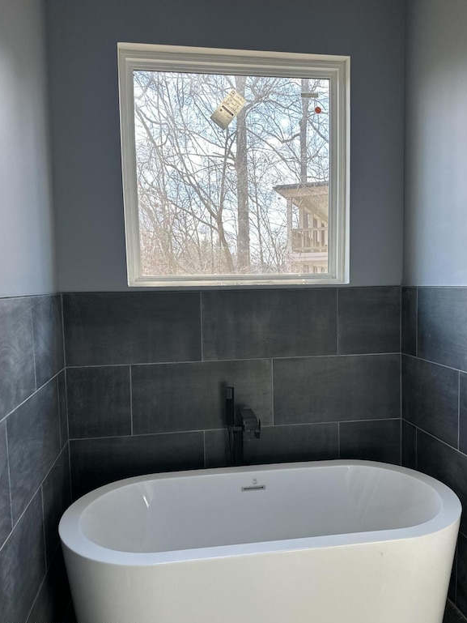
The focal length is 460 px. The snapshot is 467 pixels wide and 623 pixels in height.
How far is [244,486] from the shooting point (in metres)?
2.24

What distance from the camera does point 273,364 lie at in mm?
2451

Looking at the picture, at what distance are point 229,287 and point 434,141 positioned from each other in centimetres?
121

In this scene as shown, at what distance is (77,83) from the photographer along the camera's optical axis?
2.22 metres

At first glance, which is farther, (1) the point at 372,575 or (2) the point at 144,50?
(2) the point at 144,50

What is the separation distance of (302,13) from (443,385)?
197cm

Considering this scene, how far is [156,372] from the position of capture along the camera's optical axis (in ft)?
7.75

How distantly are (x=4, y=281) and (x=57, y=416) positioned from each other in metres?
0.82

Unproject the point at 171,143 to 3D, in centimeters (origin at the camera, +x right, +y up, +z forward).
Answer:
(-32, 87, 241)

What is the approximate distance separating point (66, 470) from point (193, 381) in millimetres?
748

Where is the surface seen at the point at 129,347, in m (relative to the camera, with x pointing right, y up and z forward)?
(-0.53, -0.19, 2.33)

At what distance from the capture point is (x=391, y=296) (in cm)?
252

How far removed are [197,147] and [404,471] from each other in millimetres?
1924

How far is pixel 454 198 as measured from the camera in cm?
206

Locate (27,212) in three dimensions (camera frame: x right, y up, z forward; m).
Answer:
(-0.80, 0.38, 1.80)

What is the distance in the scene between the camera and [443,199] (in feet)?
7.02

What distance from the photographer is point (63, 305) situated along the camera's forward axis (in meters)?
2.28

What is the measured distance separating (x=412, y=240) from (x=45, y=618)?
239 cm

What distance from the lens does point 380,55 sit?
2433mm

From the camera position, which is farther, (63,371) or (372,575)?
(63,371)

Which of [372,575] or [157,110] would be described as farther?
[157,110]
